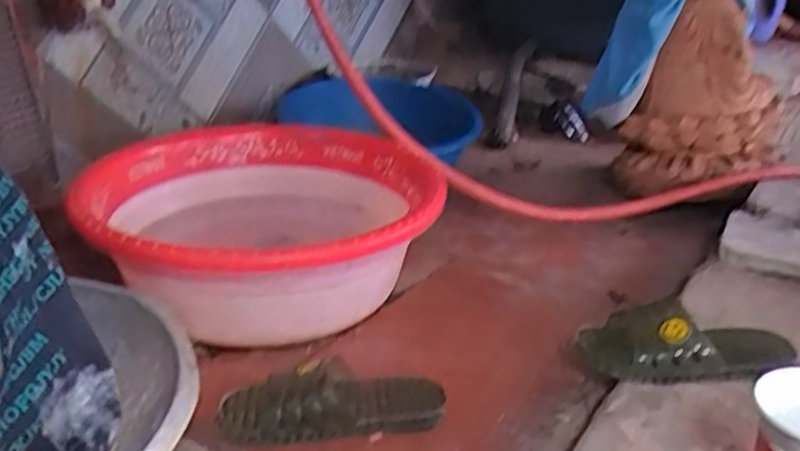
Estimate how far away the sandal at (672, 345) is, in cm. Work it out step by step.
Endpoints: (580, 355), (790, 342)
Actual span ≈ 22.0 cm
Span in the image = √((790 - 580)² + (355 - 342)²) = 210 px
Focal length ≈ 720 px
Depth = focal length · actual span / span in the image = 720 · 22.0 / 210 = 75.4 cm
